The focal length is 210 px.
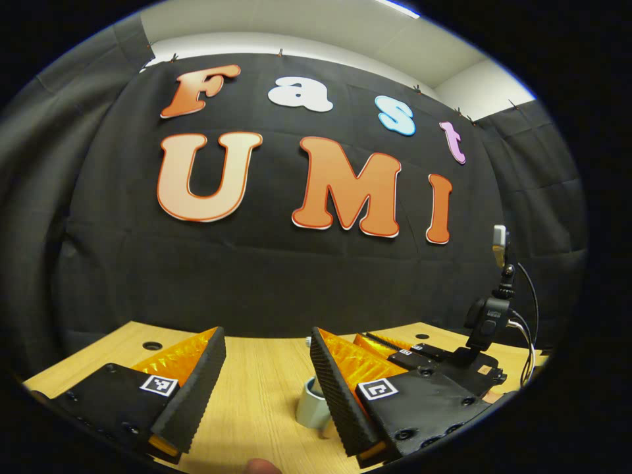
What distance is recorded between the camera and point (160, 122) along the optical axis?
476 millimetres

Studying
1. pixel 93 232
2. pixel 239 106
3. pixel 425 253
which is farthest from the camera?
pixel 425 253

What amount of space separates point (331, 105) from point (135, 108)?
78.7 cm

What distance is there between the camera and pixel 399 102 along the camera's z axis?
2.794 ft

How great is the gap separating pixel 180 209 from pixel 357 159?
617mm

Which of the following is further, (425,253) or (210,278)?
(425,253)

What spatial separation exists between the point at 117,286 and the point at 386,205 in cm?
96.5

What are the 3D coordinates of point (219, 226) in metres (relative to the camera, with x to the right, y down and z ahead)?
(-0.269, -0.036, 0.546)

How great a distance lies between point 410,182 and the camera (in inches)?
30.86

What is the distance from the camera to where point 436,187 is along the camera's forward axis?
84.3 centimetres

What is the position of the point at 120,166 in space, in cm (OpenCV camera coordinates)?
(-62.2, -28.1, 42.7)

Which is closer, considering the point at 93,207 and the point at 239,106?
the point at 93,207

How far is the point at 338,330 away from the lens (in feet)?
2.171

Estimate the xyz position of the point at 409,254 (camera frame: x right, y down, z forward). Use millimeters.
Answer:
(373, 74, 770)

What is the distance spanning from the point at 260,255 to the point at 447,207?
87.8cm

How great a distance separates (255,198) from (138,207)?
371 millimetres

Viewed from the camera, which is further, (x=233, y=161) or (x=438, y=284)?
(x=438, y=284)

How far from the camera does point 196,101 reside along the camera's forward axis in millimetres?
523

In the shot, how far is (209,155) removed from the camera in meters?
0.540

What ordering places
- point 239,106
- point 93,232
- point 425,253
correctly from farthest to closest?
point 425,253
point 239,106
point 93,232

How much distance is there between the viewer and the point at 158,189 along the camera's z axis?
0.482m

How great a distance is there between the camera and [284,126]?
626mm

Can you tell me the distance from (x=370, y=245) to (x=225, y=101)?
0.778 metres
